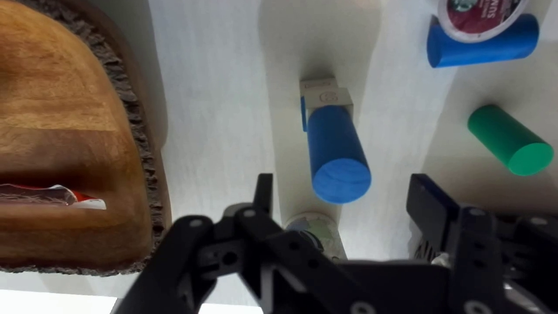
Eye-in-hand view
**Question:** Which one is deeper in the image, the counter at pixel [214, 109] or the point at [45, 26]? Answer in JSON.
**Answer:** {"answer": "counter at pixel [214, 109]"}

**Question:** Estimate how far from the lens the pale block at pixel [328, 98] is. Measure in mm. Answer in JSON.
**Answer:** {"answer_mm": 210}

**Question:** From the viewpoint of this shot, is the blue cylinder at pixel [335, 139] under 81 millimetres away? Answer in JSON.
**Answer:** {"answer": false}

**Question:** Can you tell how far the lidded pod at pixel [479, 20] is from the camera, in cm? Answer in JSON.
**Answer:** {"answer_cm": 18.3}

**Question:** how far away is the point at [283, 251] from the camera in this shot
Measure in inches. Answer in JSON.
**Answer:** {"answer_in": 3.6}

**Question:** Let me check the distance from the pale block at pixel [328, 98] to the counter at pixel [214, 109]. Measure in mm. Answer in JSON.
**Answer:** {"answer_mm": 104}

